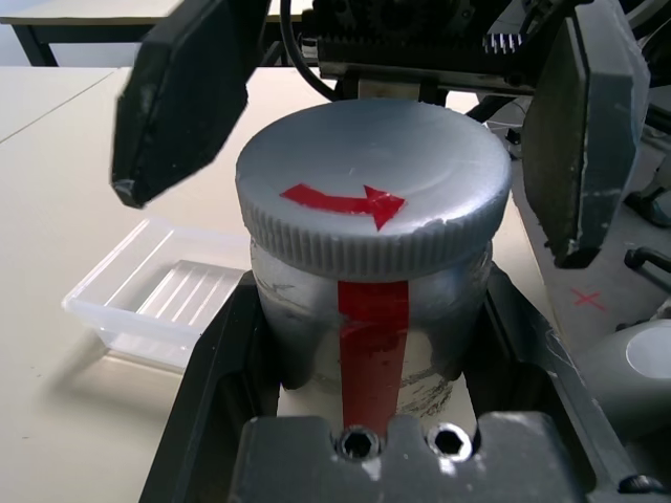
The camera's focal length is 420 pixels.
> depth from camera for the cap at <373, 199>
7.7 cm.
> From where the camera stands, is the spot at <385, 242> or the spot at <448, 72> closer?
The spot at <385, 242>.
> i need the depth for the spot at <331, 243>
7.2 cm.
